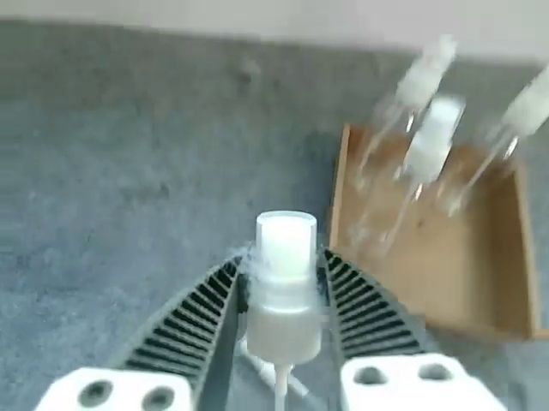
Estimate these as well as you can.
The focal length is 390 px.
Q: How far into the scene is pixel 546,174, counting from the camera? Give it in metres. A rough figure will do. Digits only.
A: 0.38
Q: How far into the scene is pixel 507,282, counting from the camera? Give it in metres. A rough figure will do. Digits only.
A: 0.31
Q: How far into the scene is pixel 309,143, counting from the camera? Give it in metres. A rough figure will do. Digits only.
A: 0.38
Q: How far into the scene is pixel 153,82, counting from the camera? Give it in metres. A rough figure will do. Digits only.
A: 0.40
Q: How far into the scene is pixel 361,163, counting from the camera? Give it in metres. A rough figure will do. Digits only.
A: 0.35
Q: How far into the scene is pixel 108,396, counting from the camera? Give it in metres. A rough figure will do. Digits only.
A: 0.07
